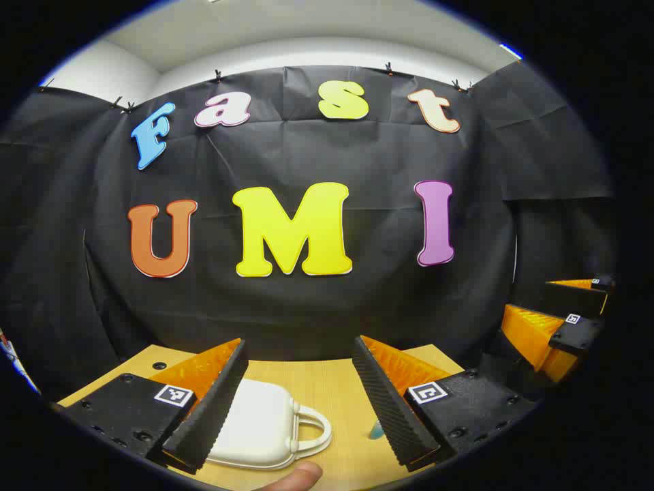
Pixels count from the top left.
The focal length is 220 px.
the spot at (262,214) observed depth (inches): 22.9
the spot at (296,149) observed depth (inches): 23.4
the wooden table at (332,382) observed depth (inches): 19.5
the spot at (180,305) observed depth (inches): 21.9
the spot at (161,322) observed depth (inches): 21.4
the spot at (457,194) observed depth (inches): 24.9
